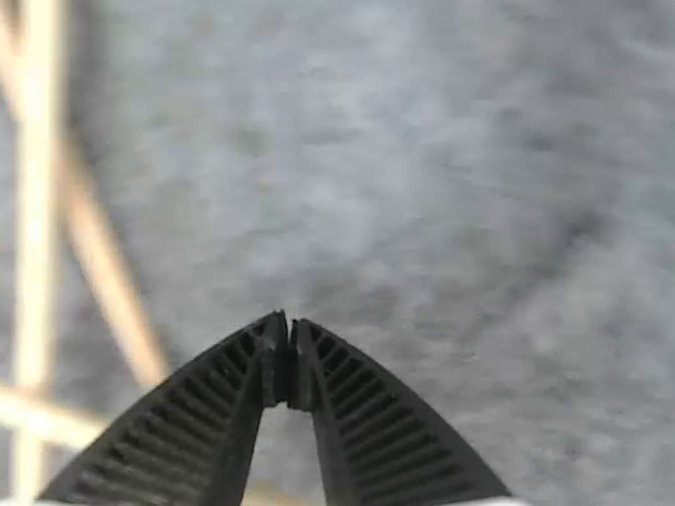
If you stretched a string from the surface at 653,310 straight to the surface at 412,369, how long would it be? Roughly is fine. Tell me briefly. roughly 64 mm
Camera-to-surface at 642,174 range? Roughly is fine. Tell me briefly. I'd estimate 144 mm.
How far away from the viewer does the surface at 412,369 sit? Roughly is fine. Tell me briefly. Somewhere near 142 mm.
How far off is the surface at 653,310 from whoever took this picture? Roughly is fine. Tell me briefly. Close to 150 mm.
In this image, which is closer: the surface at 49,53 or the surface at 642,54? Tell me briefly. The surface at 49,53 sits closer.
